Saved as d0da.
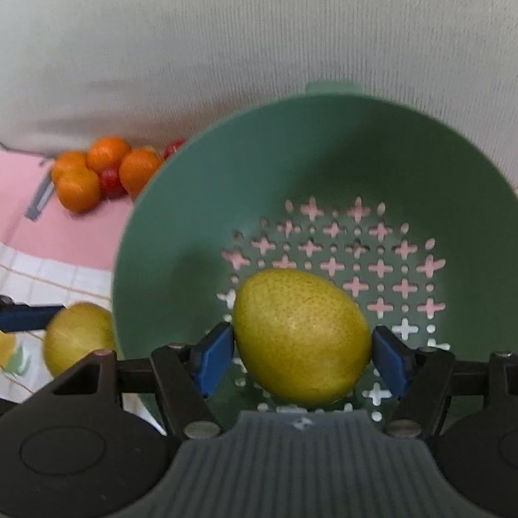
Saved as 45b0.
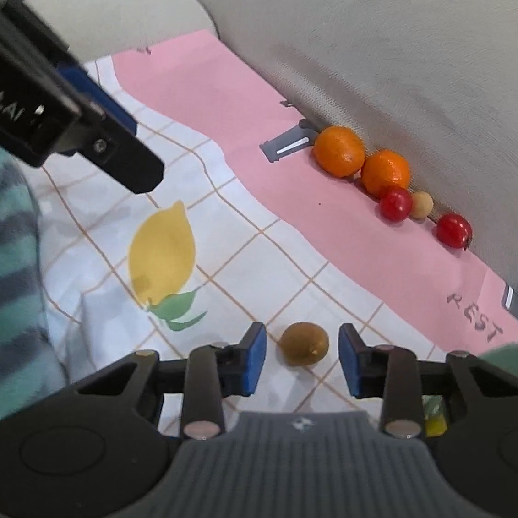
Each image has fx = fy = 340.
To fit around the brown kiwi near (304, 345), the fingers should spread 3.0 cm.
